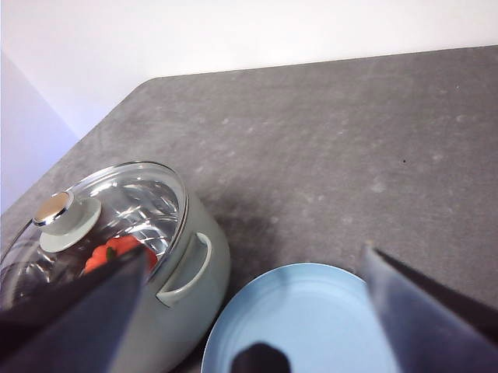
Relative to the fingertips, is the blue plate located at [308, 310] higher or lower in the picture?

Lower

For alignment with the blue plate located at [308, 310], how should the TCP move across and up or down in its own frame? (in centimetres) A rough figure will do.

Right: 6 centimeters, down: 19 centimeters

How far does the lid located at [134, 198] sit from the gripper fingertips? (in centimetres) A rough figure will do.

38 centimeters

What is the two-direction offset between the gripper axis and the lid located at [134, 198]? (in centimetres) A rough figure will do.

Left: 16 centimeters, down: 12 centimeters

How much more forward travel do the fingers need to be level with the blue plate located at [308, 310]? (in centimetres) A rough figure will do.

19 centimeters

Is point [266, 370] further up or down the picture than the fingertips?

Down

